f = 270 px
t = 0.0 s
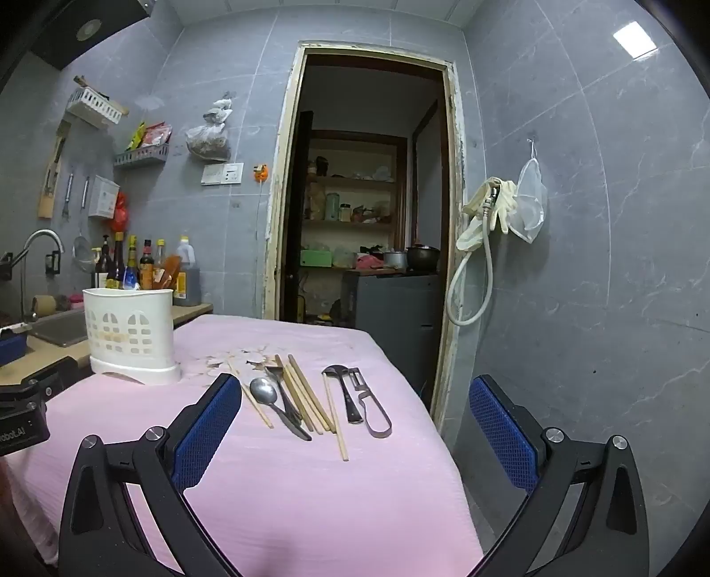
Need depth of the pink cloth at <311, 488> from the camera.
Around 6.7 inches

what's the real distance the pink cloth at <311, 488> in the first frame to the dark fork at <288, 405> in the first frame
Around 5.8 inches

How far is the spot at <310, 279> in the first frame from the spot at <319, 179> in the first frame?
Around 33.9 inches

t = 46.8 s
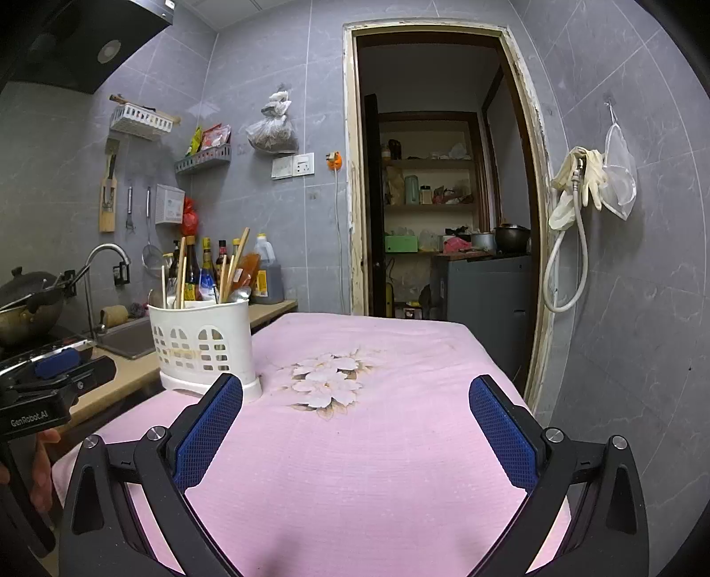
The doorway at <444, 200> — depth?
Around 79.8 inches

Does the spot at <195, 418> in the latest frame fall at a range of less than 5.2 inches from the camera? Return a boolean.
True

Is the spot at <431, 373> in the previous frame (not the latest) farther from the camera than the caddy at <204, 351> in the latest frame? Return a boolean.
True

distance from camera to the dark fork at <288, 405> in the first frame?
Around 12.2 inches

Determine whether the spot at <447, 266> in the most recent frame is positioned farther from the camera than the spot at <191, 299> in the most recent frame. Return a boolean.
True

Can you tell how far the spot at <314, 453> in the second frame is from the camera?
Around 8.8 inches

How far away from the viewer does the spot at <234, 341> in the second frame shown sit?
Around 12.2 inches

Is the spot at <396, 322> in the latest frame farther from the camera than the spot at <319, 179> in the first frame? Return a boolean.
False

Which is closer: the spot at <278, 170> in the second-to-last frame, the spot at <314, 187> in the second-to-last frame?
The spot at <278, 170> in the second-to-last frame

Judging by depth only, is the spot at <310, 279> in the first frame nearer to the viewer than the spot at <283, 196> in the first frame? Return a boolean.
False

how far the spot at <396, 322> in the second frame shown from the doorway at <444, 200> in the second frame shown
Around 68.4 inches

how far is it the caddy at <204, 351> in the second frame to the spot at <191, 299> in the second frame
Around 26.5 inches

